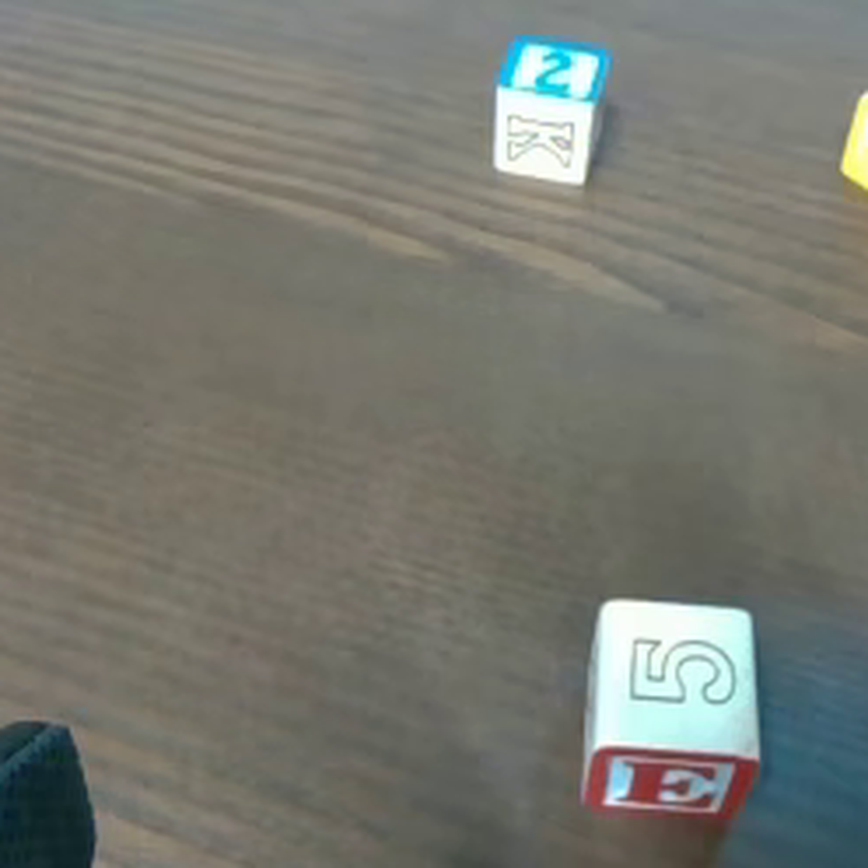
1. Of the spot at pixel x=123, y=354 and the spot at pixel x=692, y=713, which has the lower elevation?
spot at pixel x=123, y=354
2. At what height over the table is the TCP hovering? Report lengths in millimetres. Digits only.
126
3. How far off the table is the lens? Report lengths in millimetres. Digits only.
219
